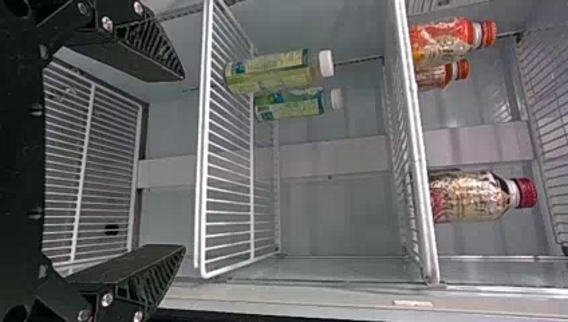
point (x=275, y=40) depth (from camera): 62.7 cm.
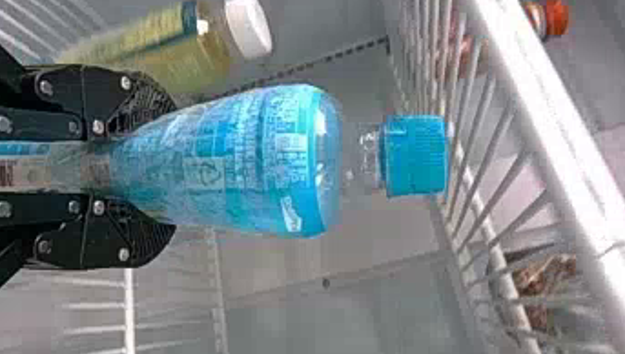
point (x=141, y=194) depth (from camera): 14.2 cm.
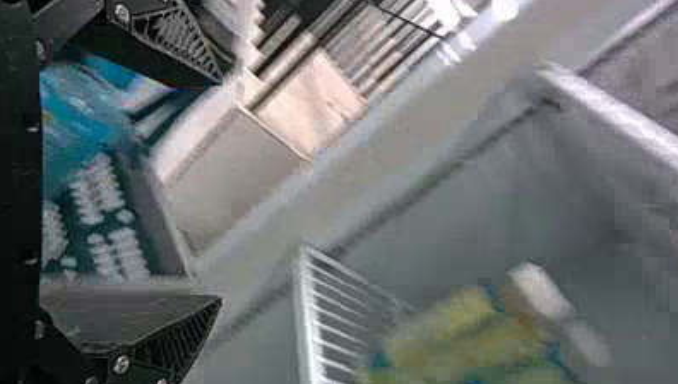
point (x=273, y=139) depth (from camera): 117.6 cm.
